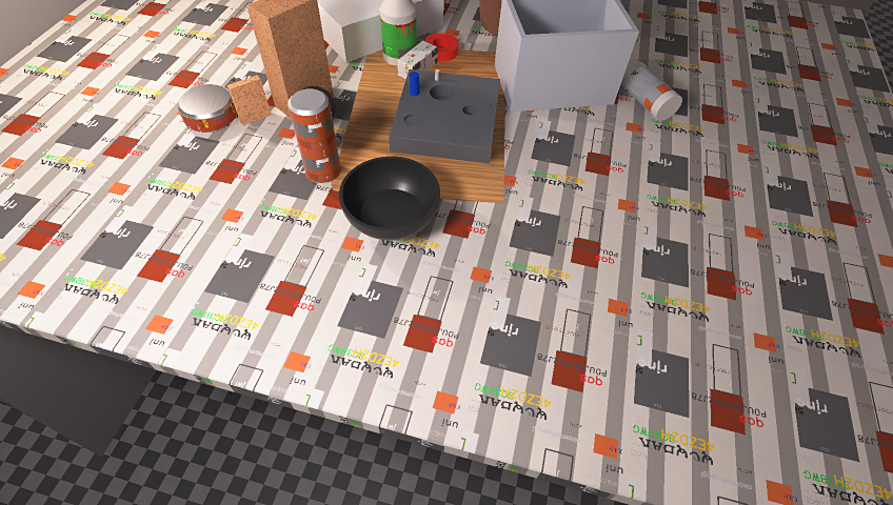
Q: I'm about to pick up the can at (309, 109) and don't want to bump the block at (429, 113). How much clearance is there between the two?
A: approx. 8.1 centimetres
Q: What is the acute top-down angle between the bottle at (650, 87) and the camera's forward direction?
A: approx. 28 degrees
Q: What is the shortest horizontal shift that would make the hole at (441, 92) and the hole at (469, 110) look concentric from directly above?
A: approx. 6.3 centimetres
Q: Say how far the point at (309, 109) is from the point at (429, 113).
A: approx. 22.3 centimetres
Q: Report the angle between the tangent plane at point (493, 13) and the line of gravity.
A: approx. 7 degrees
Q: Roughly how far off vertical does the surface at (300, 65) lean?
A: approx. 0 degrees
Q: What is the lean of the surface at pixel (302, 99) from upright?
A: approx. 90 degrees
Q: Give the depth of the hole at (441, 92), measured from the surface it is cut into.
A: approx. 2.0 centimetres
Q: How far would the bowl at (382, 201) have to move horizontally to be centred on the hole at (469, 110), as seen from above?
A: approx. 22.7 centimetres
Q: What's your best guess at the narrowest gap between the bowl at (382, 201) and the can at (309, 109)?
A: approx. 4.1 centimetres
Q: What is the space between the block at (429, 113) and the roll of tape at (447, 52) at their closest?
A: approx. 7.6 centimetres
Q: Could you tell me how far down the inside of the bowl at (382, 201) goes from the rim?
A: approx. 4.2 centimetres
